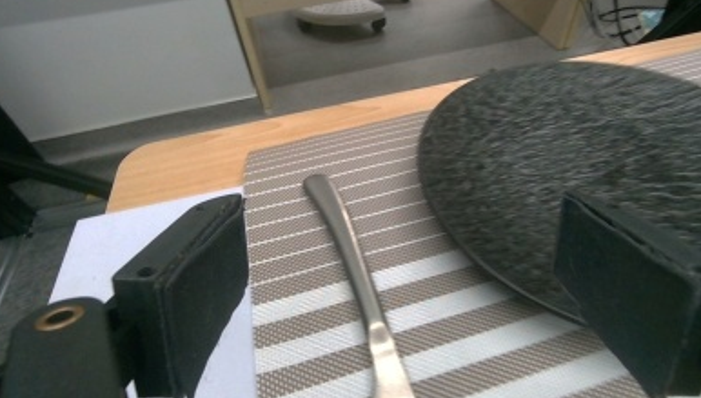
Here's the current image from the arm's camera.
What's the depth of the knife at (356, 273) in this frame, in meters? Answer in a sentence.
The camera is 0.199 metres from the knife at (356, 273).
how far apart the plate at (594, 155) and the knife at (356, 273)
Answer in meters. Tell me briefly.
Best guess: 0.161 metres.
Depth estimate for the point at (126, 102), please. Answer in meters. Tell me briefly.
1.231 metres, roughly.
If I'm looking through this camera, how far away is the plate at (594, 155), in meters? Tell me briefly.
Somewhere near 0.233 metres.
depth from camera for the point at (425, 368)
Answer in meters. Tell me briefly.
Depth: 0.168 metres.
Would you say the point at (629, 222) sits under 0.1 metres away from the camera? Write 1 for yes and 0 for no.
1
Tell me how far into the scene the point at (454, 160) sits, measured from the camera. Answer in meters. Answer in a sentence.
The point at (454, 160) sits about 0.226 metres away.
